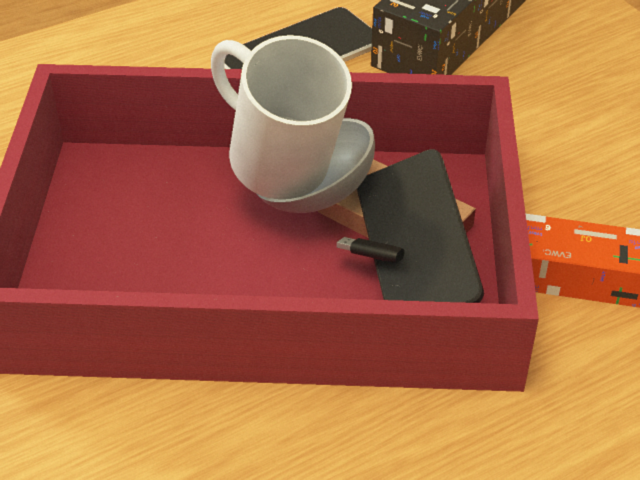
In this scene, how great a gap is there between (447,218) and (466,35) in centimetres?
26.3

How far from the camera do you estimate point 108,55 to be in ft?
3.535

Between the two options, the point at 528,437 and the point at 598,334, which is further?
the point at 598,334

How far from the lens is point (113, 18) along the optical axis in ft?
3.677

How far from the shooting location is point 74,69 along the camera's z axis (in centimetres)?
93.6

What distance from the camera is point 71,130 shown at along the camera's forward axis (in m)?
0.973

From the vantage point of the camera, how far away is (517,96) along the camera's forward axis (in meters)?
1.035

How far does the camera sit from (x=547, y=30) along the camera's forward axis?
1109 millimetres

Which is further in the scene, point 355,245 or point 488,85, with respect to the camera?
point 488,85

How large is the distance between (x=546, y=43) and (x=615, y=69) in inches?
2.78

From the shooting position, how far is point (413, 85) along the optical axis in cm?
92.6

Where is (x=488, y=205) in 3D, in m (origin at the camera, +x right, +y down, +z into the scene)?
(0.135, -0.028, 0.928)

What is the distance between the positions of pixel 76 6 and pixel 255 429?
2247 millimetres

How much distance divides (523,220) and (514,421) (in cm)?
14.0

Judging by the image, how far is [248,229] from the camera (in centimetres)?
90.8

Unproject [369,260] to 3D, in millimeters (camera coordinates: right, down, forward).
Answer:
(38, 16, 884)

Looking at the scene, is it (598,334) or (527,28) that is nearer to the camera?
(598,334)
